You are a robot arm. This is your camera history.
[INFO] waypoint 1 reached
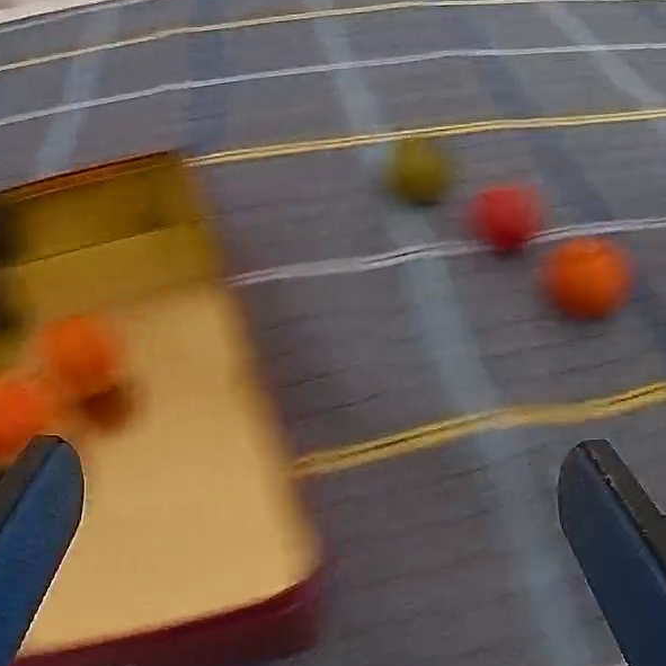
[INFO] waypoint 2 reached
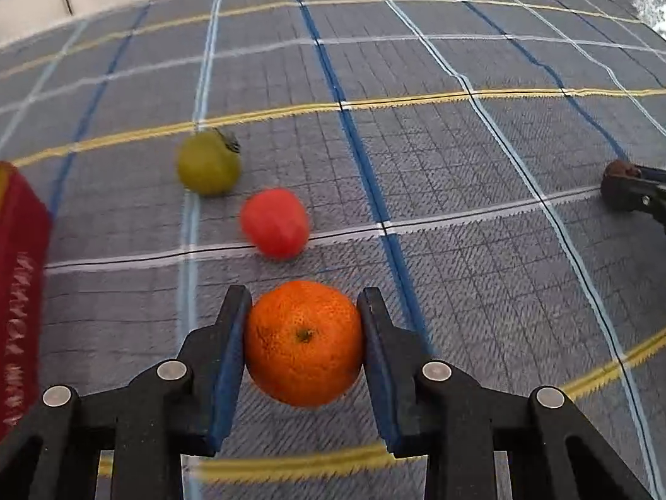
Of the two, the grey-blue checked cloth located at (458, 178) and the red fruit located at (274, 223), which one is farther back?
grey-blue checked cloth

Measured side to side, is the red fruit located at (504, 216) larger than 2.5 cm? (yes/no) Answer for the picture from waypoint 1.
yes

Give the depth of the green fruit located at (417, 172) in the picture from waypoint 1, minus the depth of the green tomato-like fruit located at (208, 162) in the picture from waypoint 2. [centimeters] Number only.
15.5

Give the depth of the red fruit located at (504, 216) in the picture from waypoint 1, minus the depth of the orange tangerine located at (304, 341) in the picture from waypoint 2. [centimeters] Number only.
23.3

